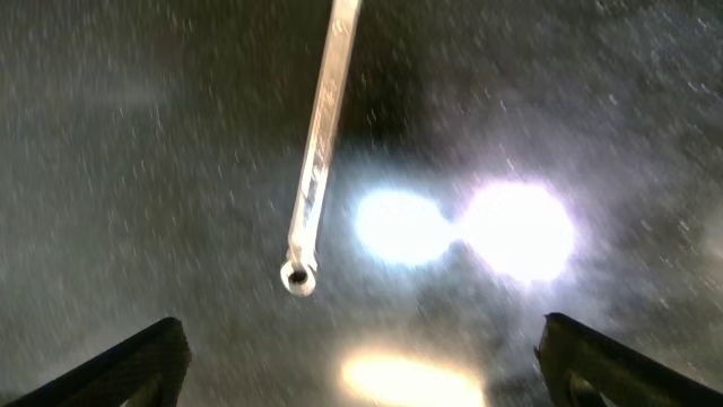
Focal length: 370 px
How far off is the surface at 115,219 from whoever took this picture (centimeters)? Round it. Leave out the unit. 21
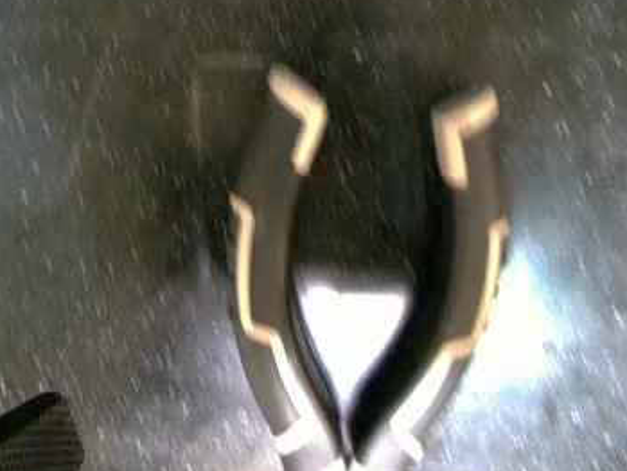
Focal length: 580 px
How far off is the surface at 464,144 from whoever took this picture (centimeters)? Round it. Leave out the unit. 11
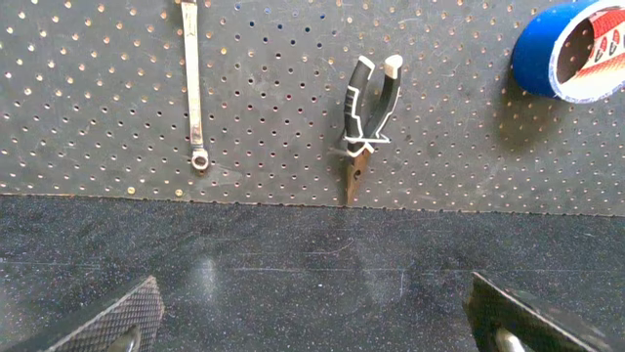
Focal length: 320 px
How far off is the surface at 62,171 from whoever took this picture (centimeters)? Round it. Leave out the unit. 35
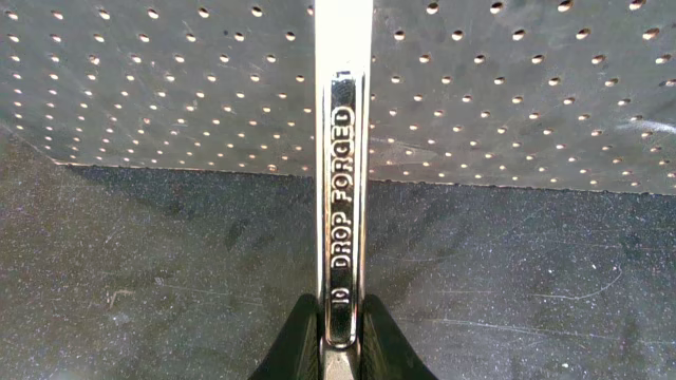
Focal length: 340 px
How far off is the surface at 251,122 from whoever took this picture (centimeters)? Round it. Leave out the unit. 23
